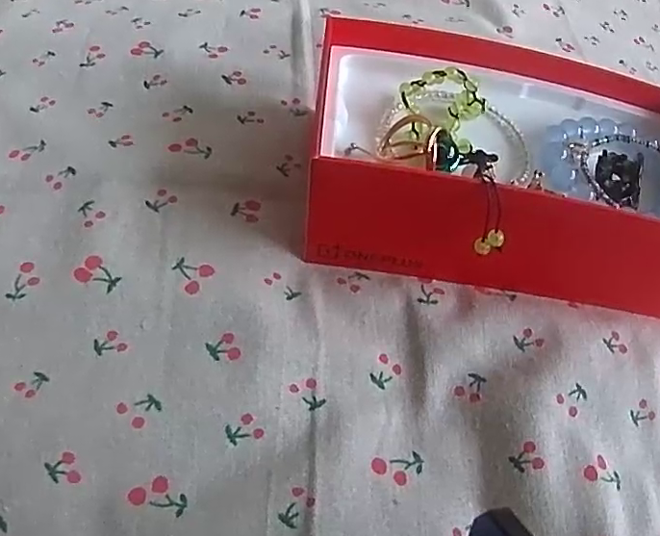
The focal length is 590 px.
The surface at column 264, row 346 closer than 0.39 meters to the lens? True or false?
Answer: True
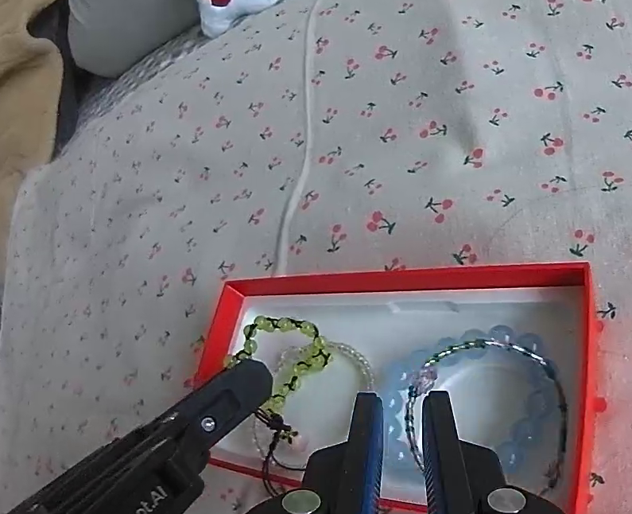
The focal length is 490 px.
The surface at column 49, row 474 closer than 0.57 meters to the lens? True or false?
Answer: True
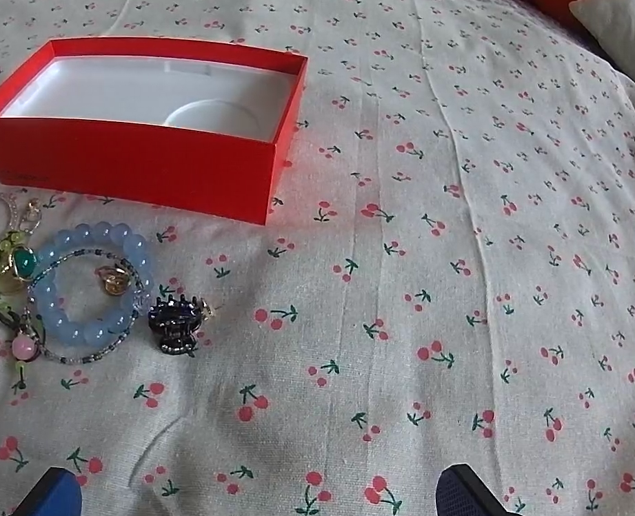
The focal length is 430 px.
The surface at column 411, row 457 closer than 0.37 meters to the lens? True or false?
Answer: True
